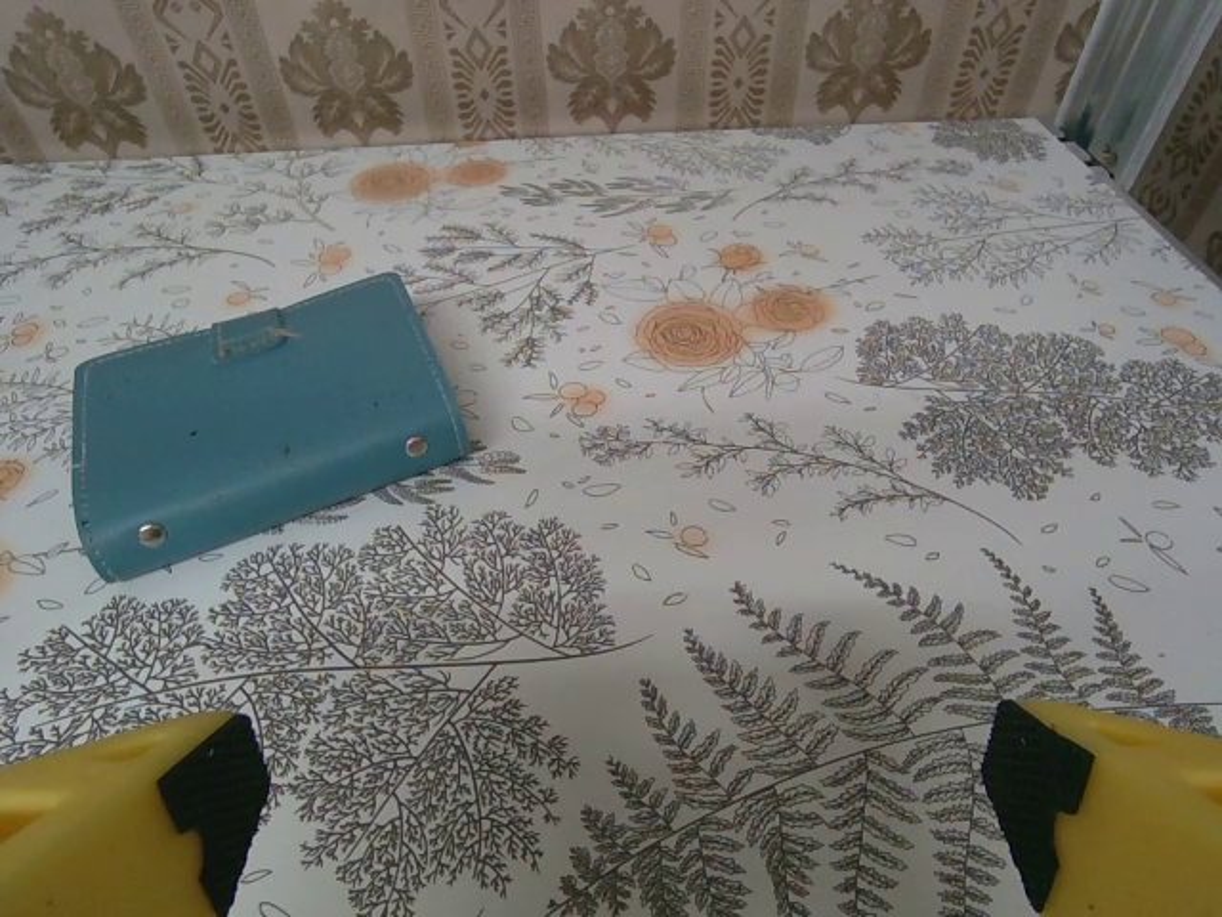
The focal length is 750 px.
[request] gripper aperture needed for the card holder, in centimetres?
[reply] 10.4 centimetres
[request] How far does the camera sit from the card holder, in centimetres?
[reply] 21.2 centimetres
